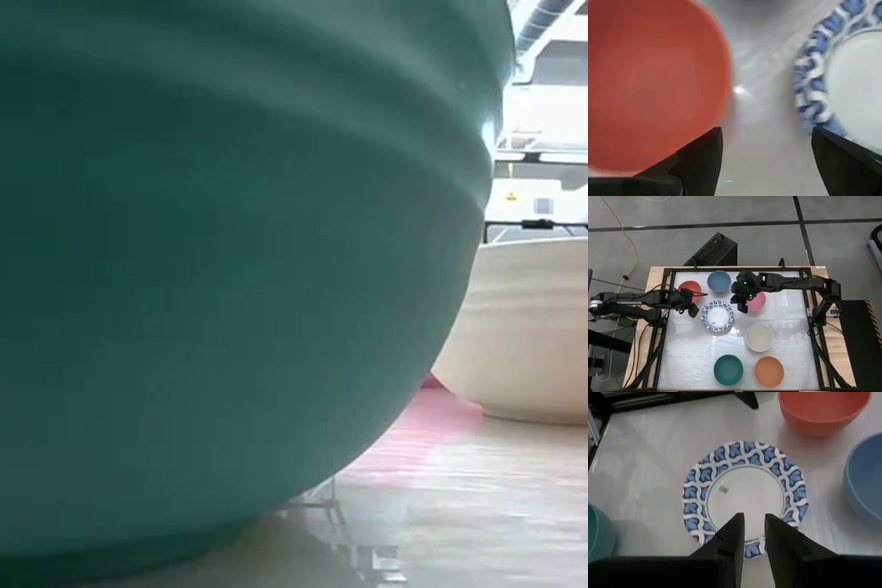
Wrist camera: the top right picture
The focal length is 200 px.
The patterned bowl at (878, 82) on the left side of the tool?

Nope.

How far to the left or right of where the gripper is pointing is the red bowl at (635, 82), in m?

Something like 0.138 metres left.

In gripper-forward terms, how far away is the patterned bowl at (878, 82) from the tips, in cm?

Looks like 12.6 centimetres.

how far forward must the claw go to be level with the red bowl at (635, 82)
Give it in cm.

12.4 centimetres forward.

